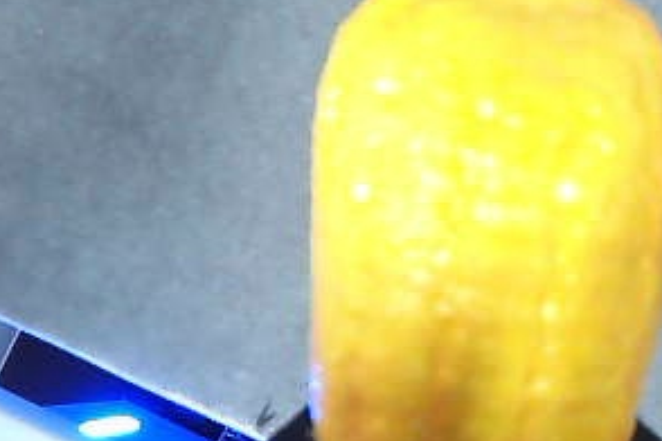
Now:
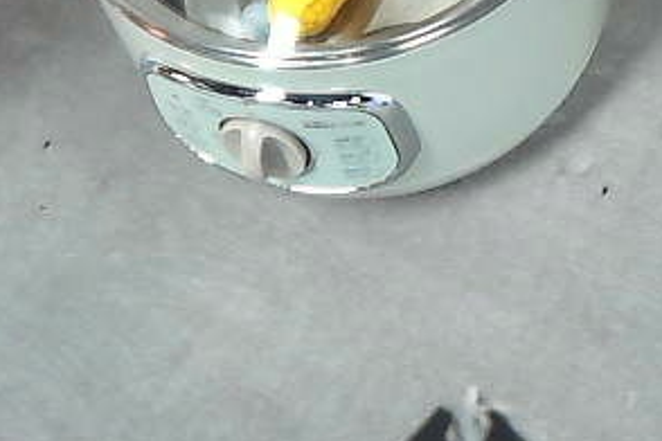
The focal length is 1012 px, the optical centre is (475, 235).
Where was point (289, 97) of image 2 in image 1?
out of view
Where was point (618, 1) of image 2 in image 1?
out of view
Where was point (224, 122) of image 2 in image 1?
out of view
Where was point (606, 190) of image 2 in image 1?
out of view
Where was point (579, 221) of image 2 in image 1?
out of view
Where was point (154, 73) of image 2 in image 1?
out of view
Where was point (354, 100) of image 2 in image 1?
out of view
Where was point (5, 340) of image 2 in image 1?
out of view
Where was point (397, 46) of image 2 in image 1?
out of view
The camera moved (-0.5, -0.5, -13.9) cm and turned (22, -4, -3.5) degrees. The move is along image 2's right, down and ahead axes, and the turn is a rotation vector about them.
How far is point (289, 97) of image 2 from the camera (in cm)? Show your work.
Match in image 1: out of view, so can't triangulate
Depth by eye ≈ 40.5 cm
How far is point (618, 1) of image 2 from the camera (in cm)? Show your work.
Match in image 1: out of view, so can't triangulate
Depth by eye ≈ 55.6 cm
